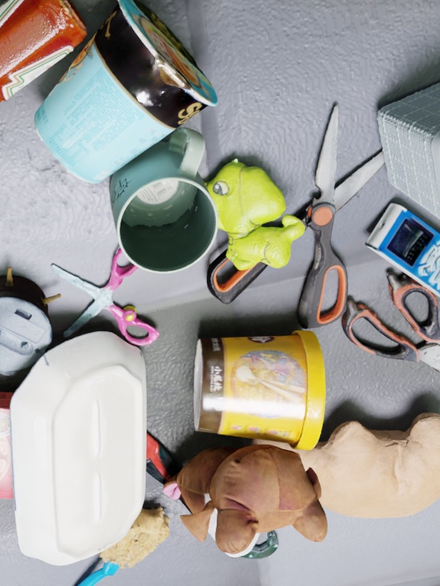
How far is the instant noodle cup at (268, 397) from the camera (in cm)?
74.7
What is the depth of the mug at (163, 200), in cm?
63.1
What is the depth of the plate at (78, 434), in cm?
75.4
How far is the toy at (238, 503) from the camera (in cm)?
76.7
